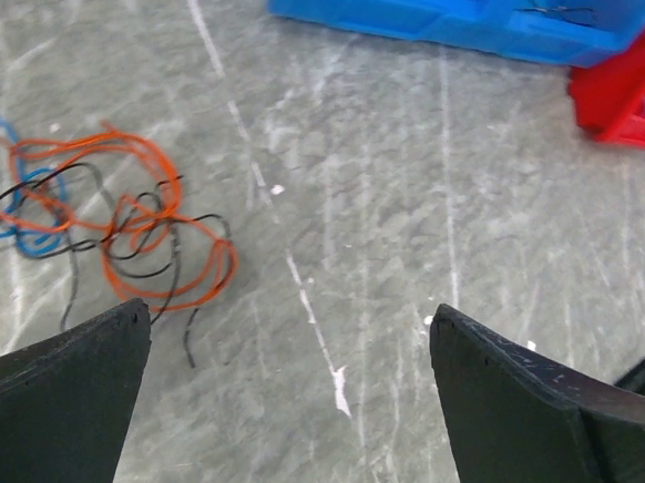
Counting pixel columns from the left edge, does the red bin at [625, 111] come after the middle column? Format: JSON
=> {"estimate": "yes"}
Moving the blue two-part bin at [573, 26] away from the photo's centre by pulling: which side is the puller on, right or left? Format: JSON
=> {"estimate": "right"}
